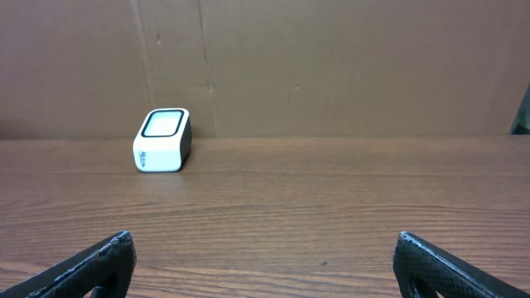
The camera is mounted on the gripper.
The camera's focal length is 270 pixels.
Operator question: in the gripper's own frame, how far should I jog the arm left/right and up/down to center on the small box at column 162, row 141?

Left by 18.8 centimetres; down by 12.4 centimetres.

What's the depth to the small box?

49.7 centimetres.

